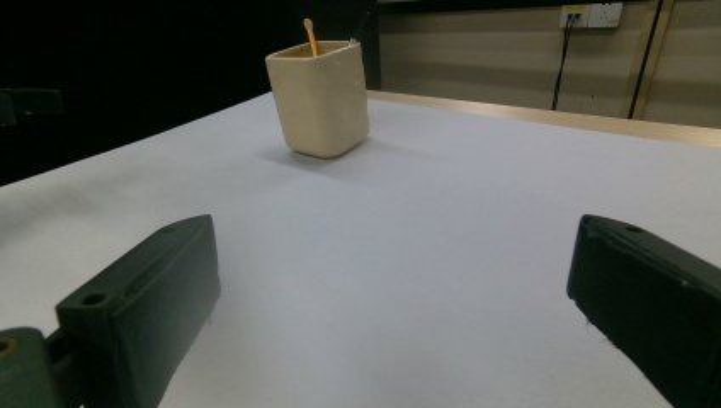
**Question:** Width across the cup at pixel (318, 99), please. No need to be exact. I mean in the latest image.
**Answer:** 0.10m

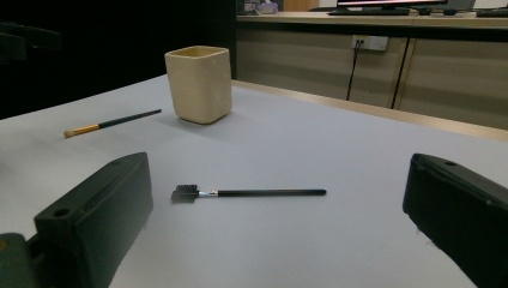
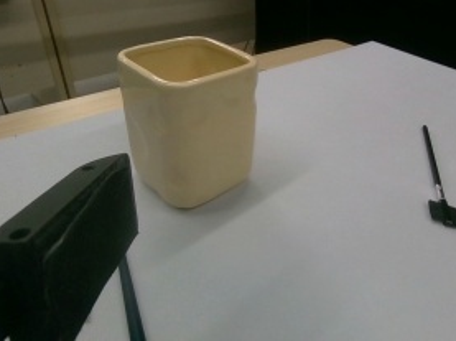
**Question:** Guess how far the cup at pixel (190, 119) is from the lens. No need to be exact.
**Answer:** 0.23m

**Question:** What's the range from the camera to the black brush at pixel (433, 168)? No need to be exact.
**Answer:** 0.35m

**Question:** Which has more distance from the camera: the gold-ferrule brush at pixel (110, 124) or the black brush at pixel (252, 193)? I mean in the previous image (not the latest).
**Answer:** the gold-ferrule brush

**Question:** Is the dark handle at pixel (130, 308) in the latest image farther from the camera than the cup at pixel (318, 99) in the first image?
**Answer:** no

